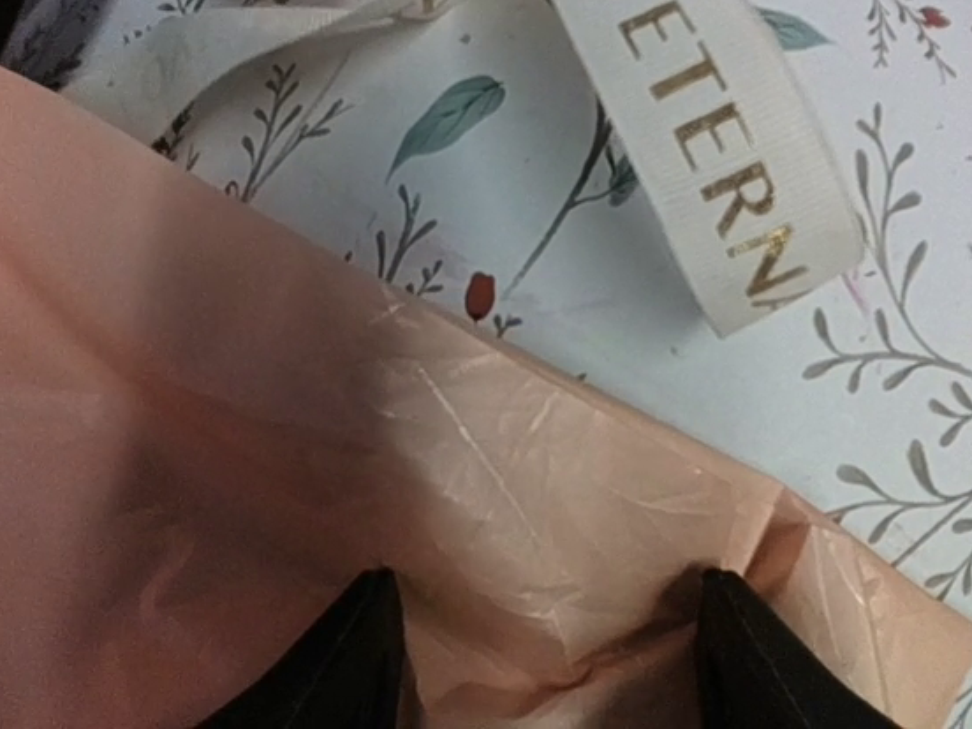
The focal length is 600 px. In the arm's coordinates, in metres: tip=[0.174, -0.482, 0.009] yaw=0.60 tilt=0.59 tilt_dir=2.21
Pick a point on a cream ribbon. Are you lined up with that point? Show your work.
Cream ribbon: pixel (715, 122)
Where the gripper would land: (550, 601)
Error right in the image ≈ 0.022 m
Error up in the image ≈ 0.072 m
Image right, in the arm's axes = (cos(yaw), sin(yaw)) = (cos(0.60), sin(0.60)) = (0.825, 0.565)
Image up, in the arm's axes = (-sin(yaw), cos(yaw)) = (-0.565, 0.825)
Move = error right * image right + error up * image up = 0.022 * (0.825, 0.565) + 0.072 * (-0.565, 0.825) = (-0.023, 0.072) m
Target = tip + move = (0.174, -0.482) + (-0.023, 0.072) = (0.151, -0.410) m
Distance to move = sqrt((-0.023)^2 + 0.072^2) = 0.076 m
Lined up (within 0.02 m)? 0.076 >= 0.02, so no
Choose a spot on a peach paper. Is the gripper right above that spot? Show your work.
Peach paper: pixel (238, 425)
Where the gripper would land: (550, 601)
Error right in the image ≈ -0.055 m
Error up in the image ≈ 0.029 m
Image right, in the arm's axes = (cos(yaw), sin(yaw)) = (cos(0.60), sin(0.60)) = (0.825, 0.565)
Image up, in the arm's axes = (-sin(yaw), cos(yaw)) = (-0.565, 0.825)
Move = error right * image right + error up * image up = -0.055 * (0.825, 0.565) + 0.029 * (-0.565, 0.825) = (-0.062, -0.007) m
Target = tip + move = (0.174, -0.482) + (-0.062, -0.007) = (0.112, -0.489) m
Distance to move = sqrt((-0.062)^2 + (-0.007)^2) = 0.062 m
Lined up (within 0.02 m)? 0.062 >= 0.02, so no
